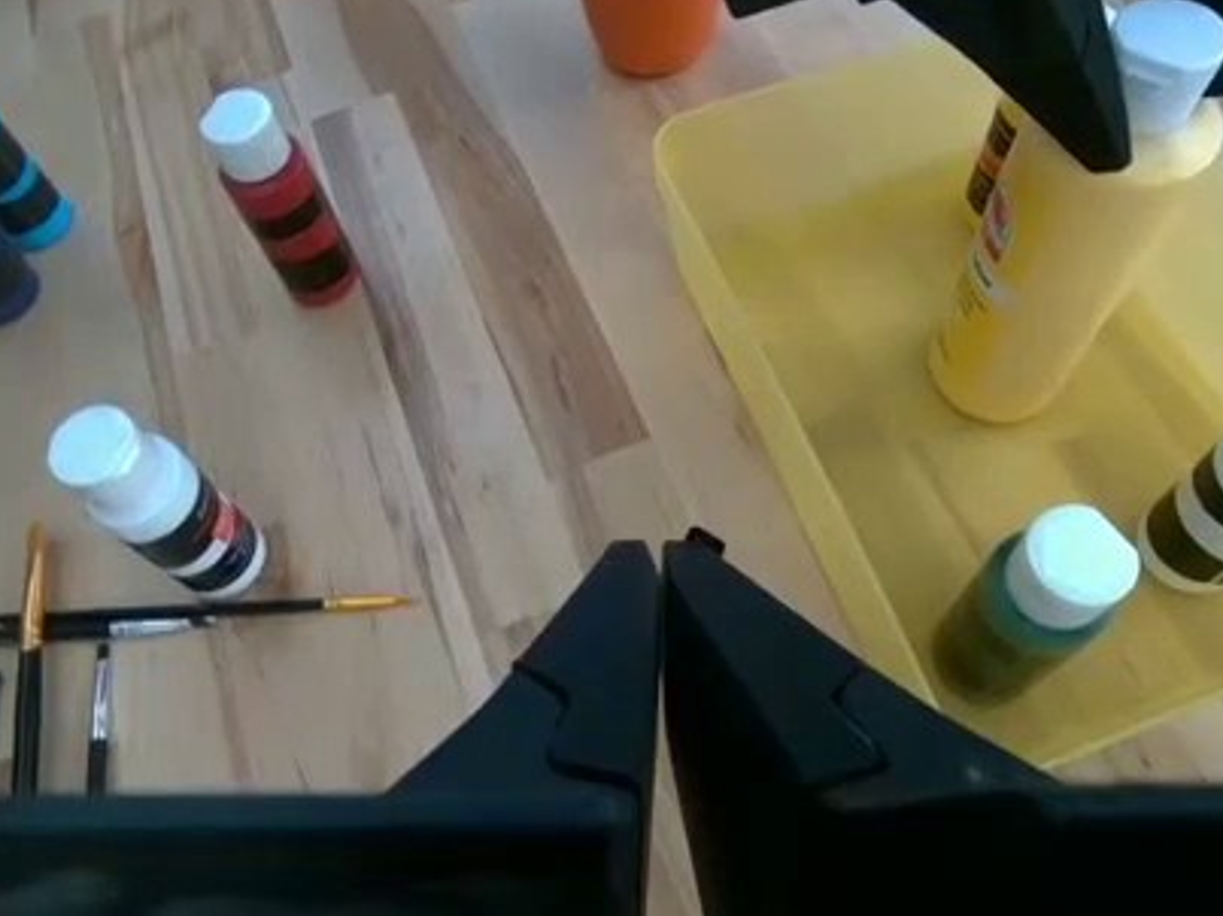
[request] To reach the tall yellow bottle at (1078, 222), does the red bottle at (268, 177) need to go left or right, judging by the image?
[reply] right
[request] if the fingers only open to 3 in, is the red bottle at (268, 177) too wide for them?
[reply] no
